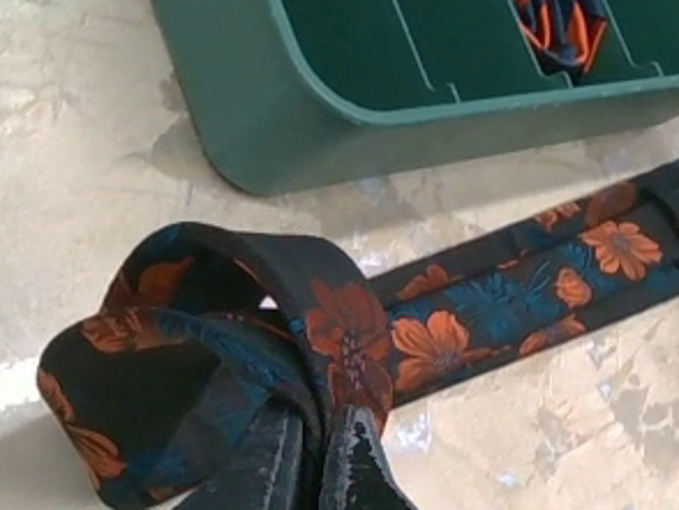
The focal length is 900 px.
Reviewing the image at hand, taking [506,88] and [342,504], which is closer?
[342,504]

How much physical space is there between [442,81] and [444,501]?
0.17 metres

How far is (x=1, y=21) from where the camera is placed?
1.029ft

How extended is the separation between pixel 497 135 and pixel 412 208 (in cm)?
5.0

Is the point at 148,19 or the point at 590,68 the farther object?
the point at 590,68

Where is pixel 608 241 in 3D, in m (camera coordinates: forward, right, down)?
(0.423, 0.127, -0.006)

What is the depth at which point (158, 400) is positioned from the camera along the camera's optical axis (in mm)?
217

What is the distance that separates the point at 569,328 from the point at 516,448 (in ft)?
0.20

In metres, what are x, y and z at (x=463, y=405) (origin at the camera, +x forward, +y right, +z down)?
(0.360, 0.050, 0.060)

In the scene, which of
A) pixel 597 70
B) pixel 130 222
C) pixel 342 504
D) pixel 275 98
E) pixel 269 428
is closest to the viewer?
pixel 342 504

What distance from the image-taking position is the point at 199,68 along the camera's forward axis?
320 millimetres

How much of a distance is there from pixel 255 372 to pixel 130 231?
7.23 inches

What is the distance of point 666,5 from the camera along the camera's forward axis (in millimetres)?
419

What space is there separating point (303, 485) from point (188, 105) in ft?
0.82

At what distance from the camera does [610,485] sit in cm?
38.7

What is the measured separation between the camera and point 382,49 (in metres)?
0.33

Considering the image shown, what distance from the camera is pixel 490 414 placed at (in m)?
0.37

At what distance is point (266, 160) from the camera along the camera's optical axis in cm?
31.0

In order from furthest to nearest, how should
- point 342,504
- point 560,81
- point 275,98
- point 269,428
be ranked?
point 560,81
point 275,98
point 269,428
point 342,504

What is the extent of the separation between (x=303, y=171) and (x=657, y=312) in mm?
219

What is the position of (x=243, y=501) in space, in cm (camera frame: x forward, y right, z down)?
(9.8, -1.0, 2.7)

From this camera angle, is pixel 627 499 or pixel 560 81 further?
pixel 627 499

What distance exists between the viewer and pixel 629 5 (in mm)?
431
